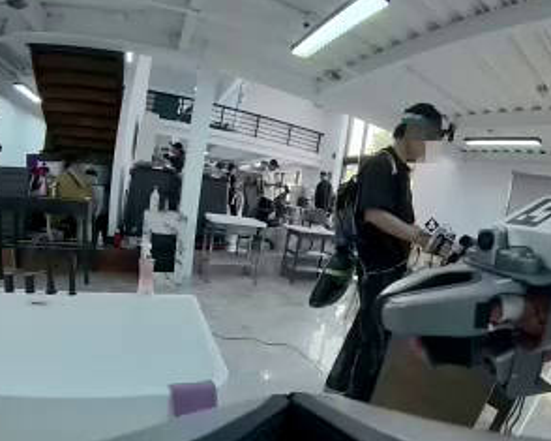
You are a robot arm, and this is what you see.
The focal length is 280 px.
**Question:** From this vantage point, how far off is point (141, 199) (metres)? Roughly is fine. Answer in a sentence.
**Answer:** From the look of it, point (141, 199) is 3.4m from the camera.

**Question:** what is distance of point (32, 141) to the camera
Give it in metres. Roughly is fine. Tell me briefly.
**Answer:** The image puts point (32, 141) at a depth of 5.3m.

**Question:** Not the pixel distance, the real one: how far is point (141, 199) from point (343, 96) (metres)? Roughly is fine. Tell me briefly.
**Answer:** From point (141, 199) to point (343, 96) it is 3.2m.

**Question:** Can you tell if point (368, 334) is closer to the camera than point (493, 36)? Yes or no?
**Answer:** yes

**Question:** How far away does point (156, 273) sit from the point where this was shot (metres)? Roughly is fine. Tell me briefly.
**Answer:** The camera sees point (156, 273) at a depth of 2.9m.

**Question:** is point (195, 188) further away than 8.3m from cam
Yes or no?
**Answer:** no

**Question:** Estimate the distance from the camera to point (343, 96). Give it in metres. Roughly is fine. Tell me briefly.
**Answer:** The depth of point (343, 96) is 4.1m.

